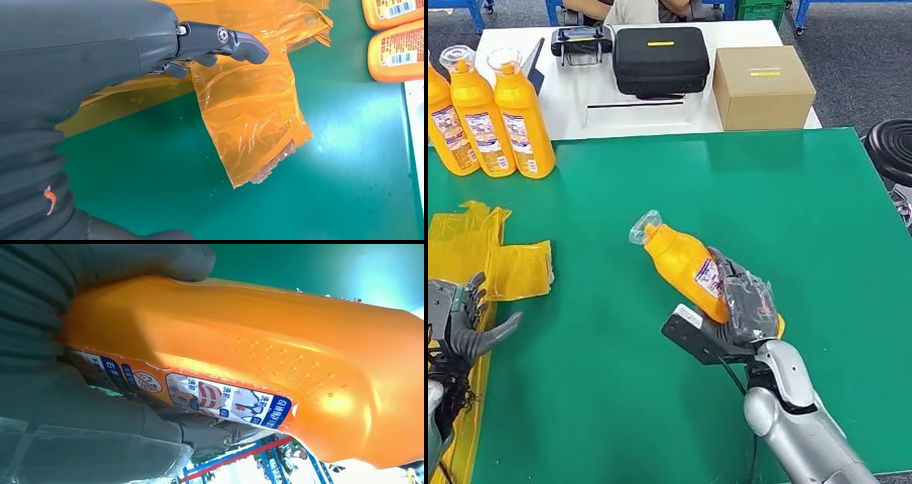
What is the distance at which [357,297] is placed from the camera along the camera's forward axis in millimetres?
350
